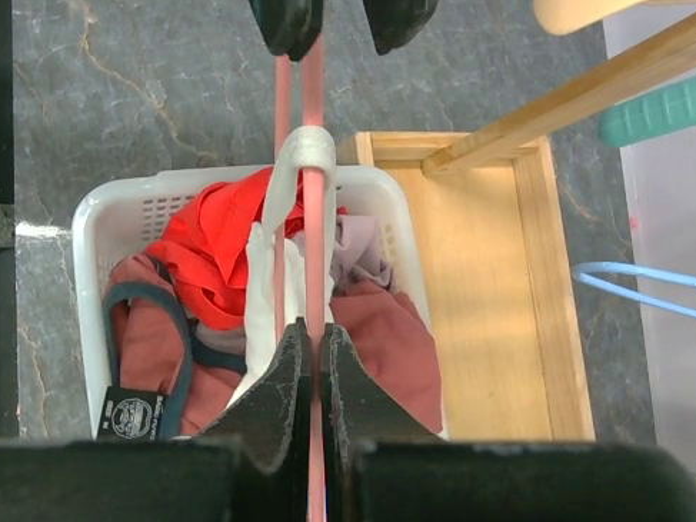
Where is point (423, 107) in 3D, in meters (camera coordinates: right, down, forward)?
(0.085, -0.171, 0.630)

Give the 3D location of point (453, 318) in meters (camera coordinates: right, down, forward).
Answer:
(0.113, 0.061, 0.604)

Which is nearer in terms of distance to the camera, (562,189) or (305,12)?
(305,12)

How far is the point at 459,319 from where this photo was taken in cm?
60.7

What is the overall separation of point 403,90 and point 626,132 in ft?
1.495

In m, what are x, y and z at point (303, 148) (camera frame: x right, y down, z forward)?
(-0.009, -0.023, 0.112)

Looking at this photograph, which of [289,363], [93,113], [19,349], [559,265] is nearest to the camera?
[289,363]

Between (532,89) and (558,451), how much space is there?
733mm

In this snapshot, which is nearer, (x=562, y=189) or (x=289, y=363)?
(x=289, y=363)

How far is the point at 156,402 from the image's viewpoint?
377mm

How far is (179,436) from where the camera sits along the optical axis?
37.5cm

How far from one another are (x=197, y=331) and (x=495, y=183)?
1.276 feet

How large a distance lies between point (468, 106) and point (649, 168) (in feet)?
0.870

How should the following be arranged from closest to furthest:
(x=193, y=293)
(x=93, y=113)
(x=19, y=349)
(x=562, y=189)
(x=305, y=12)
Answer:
(x=305, y=12) < (x=193, y=293) < (x=19, y=349) < (x=93, y=113) < (x=562, y=189)

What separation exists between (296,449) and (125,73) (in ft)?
1.688

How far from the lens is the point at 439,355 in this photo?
592mm

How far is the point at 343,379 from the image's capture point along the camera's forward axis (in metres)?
0.104

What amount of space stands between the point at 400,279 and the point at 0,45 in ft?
1.312

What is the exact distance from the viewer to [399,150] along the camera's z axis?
562 millimetres

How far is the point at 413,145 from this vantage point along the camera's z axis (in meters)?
0.557

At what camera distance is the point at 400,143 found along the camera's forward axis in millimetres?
551

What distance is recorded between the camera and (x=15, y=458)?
0.110 ft

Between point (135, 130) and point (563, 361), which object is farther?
point (563, 361)
